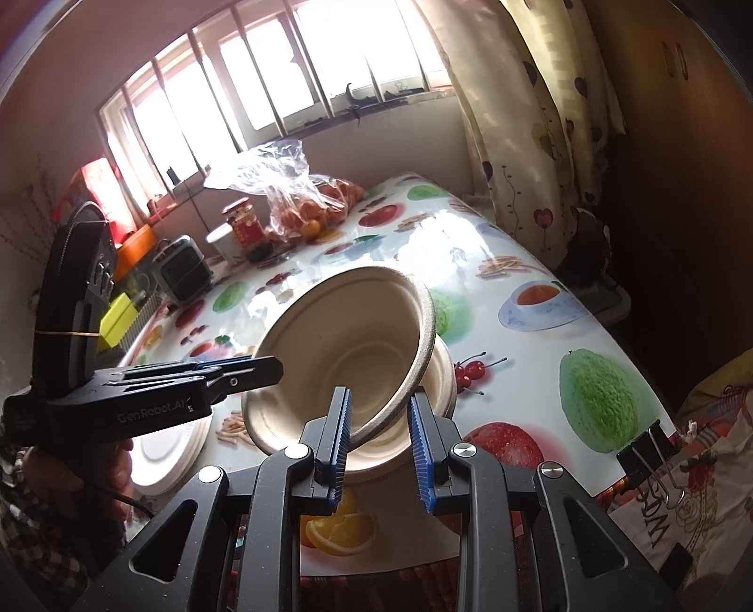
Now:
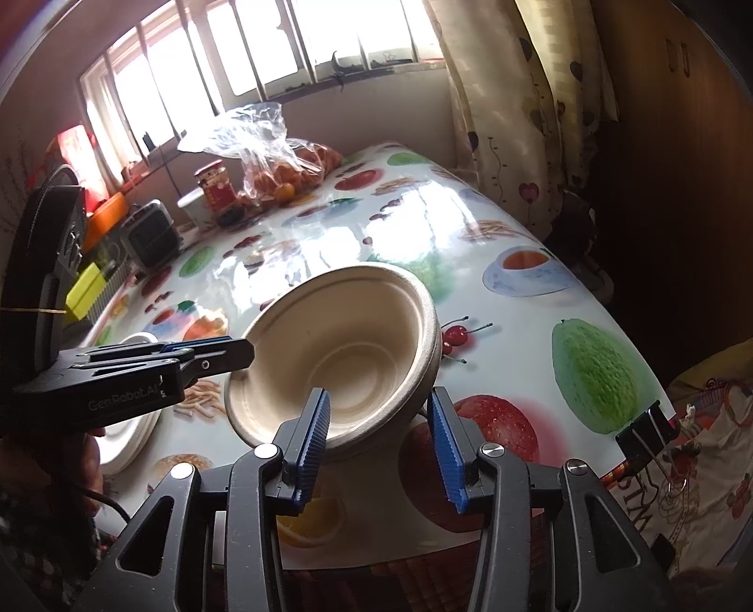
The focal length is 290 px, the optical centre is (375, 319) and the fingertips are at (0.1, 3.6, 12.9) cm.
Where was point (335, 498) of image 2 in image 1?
[369, 514]
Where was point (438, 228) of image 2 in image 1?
[457, 264]
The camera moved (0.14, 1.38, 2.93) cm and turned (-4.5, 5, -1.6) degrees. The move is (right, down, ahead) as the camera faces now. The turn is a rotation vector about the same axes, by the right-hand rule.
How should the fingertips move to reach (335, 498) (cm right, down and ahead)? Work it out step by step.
In image 1: (369, 514)
Lens distortion: too large to triangulate
Estimated depth ≈ 15.0 cm
Right of the camera ≈ -2.4 cm
Down from the camera ≈ 10.8 cm
Offset = (right, down, depth) - fingertips = (-2.4, 10.8, 15.0) - (0.1, 3.6, 12.9) = (-2.5, 7.2, 2.1) cm
Between the fingers? no
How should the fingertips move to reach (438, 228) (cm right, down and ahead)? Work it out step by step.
In image 1: (457, 264)
Lens distortion: too large to triangulate
Estimated depth ≈ 31.2 cm
Right of the camera ≈ 7.1 cm
Down from the camera ≈ -10.4 cm
Offset = (right, down, depth) - fingertips = (7.1, -10.4, 31.2) - (0.1, 3.6, 12.9) = (7.0, -14.0, 18.3) cm
Between the fingers? no
